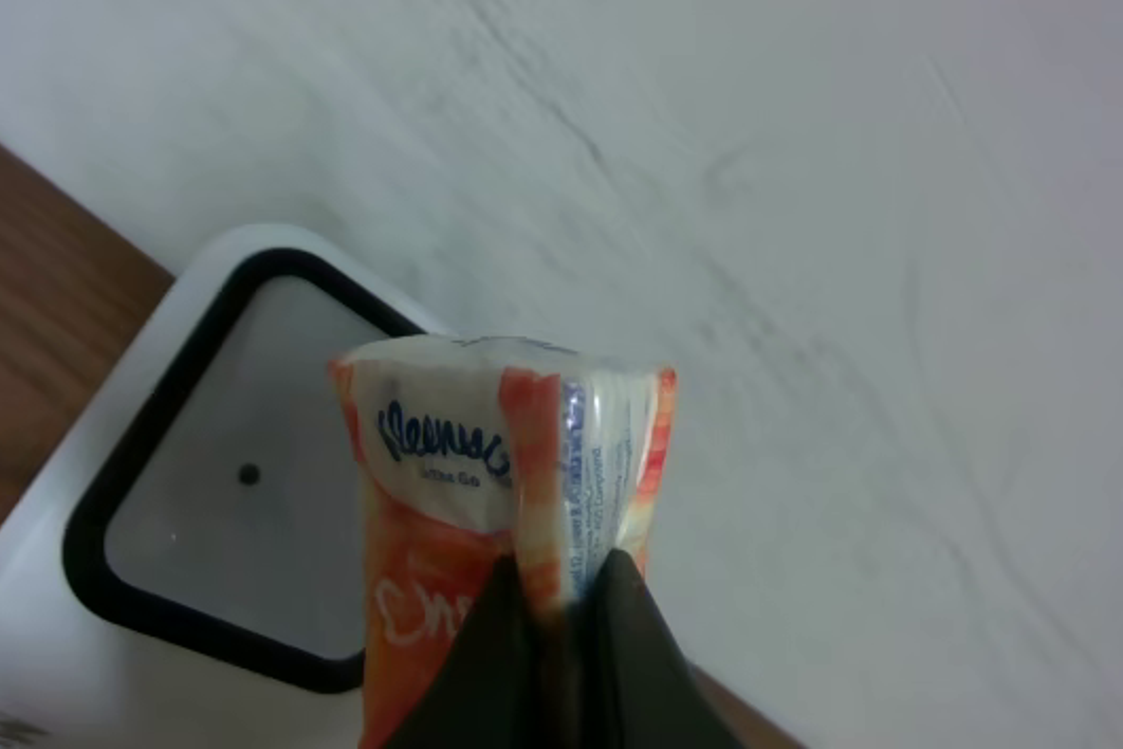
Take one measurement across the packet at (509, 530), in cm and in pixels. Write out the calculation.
Real size ≈ 4.2 cm
Edges: (366, 543), (649, 519)
Apparent size = √((649 − 366)² + (543 − 519)²) = 284 px
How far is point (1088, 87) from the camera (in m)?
0.148
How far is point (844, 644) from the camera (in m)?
0.311
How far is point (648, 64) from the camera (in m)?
0.159
